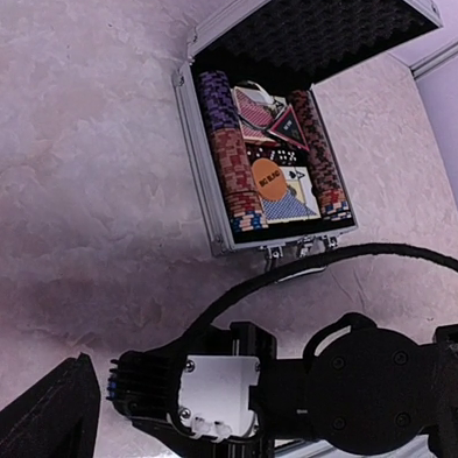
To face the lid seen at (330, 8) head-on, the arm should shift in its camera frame up.
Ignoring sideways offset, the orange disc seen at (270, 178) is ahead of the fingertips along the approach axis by 33.4 cm.
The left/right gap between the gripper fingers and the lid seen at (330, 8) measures 6.6 cm to the right.
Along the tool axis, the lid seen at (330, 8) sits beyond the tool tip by 33.1 cm.
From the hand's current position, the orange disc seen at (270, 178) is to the right.
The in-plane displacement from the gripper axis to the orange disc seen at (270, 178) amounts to 1.2 cm to the right and 10.7 cm down.
